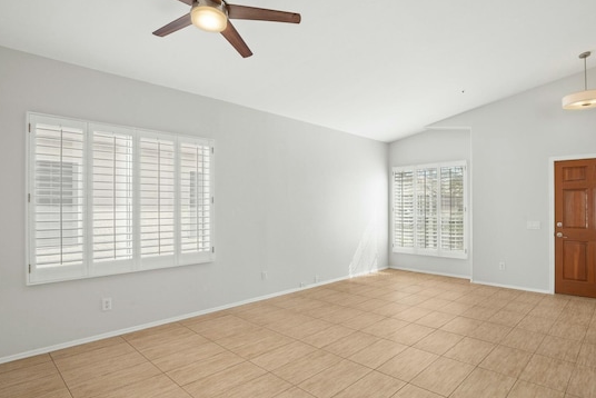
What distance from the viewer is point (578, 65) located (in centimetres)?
476

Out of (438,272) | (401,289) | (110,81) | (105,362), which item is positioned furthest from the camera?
(438,272)

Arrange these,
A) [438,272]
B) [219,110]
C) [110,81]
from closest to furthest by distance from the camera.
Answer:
[110,81] < [219,110] < [438,272]

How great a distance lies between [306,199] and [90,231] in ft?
10.6

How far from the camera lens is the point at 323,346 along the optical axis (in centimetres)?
342

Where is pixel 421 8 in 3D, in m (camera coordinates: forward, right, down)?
(3.17, 1.18, -1.80)

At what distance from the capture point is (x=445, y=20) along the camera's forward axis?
3386 millimetres

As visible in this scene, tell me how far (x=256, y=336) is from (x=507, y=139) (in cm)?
518

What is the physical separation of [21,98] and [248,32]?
2.23 meters

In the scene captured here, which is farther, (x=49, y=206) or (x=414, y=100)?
(x=414, y=100)

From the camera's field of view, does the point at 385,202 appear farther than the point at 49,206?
Yes

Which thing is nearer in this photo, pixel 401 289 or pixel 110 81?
pixel 110 81

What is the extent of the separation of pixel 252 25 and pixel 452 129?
4.81 metres

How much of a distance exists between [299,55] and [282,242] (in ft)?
9.42

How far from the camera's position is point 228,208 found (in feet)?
15.6

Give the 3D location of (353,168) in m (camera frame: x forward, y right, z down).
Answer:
(6.75, 1.13, -0.61)

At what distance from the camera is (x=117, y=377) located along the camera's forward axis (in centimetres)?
288

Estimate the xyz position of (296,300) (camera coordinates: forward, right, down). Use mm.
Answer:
(5099, -17, 1565)

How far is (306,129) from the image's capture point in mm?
5884

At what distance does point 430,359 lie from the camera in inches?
120

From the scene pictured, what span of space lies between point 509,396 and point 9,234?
449 centimetres

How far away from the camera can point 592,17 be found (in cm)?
361

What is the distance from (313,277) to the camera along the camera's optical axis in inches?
233
